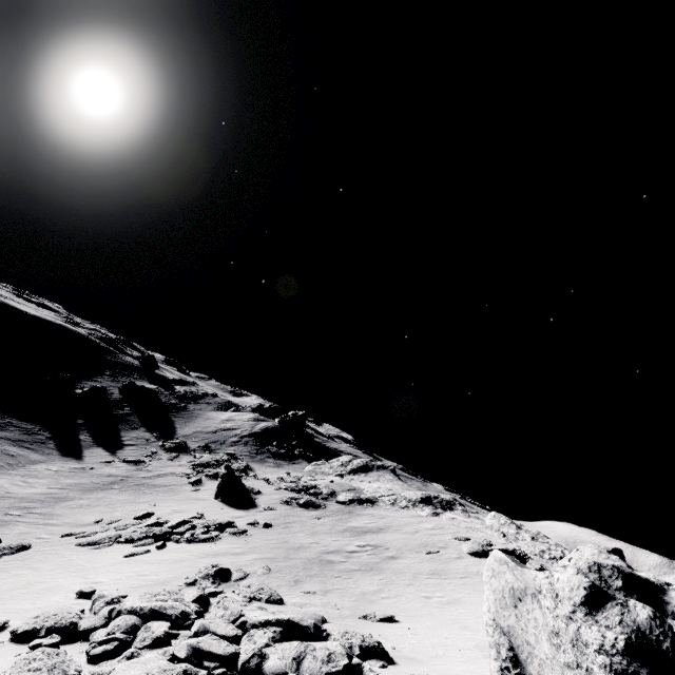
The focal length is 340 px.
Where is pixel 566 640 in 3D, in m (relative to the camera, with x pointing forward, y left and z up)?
(4.35, -2.96, -3.91)

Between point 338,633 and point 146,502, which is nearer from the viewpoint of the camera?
point 338,633

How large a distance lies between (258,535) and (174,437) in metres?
26.9

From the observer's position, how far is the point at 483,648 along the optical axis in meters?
8.05

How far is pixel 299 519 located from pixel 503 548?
37.3 ft

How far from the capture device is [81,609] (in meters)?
8.88

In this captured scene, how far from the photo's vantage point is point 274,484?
28.8 m

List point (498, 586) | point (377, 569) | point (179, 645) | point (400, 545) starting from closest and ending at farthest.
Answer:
point (498, 586) < point (179, 645) < point (377, 569) < point (400, 545)

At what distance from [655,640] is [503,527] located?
21745mm

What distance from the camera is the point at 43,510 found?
775 inches

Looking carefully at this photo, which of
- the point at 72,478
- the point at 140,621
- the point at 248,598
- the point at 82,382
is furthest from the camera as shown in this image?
the point at 82,382

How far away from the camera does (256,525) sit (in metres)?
19.2

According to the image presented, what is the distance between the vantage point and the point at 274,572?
1238cm

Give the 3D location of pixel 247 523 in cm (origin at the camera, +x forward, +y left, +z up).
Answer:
(1894, 506, -1045)

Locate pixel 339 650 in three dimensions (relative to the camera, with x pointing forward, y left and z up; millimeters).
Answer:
(5746, -27, -5324)

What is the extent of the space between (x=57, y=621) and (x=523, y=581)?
9.88 m

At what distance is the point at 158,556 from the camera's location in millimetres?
14000

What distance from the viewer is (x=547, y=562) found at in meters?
17.6

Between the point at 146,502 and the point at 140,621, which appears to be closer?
the point at 140,621

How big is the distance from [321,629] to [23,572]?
12125 millimetres

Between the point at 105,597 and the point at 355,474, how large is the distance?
28582 mm

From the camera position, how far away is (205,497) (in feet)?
81.2

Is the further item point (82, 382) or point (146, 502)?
point (82, 382)
